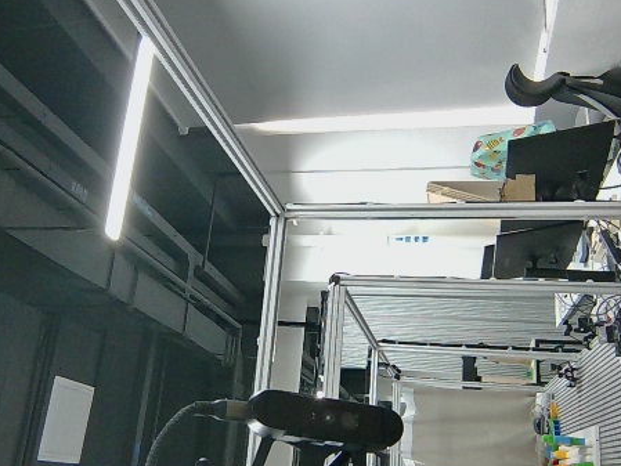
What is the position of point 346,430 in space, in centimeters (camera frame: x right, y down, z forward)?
(2.0, 11.2, 35.9)

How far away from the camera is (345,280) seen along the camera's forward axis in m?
2.130

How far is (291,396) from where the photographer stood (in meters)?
0.360

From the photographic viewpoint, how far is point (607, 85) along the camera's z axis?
8.607 ft

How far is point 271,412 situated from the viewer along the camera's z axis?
0.350 metres

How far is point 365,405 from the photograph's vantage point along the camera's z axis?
37.3 cm

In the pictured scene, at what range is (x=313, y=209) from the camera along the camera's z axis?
1.539 m

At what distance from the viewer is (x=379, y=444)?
36.4 cm

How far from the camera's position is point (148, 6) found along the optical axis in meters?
0.926

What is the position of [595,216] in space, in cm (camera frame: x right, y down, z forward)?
(62.6, -3.5, 146.3)

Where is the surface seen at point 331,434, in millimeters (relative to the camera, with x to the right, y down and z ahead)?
(12, 113, 355)

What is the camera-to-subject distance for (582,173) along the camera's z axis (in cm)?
223.5
